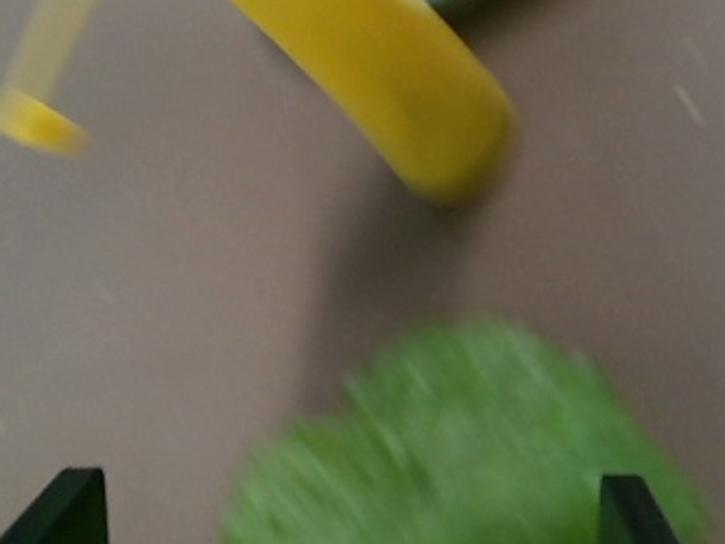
depth difference (the spot at pixel (x=5, y=108) farther than the spot at pixel (x=656, y=95)): 9 inches
the spot at pixel (x=645, y=36) observed depth: 10 inches
viewer distance to the spot at pixel (x=396, y=84): 9 inches
the spot at pixel (x=667, y=221) depth value: 9 inches
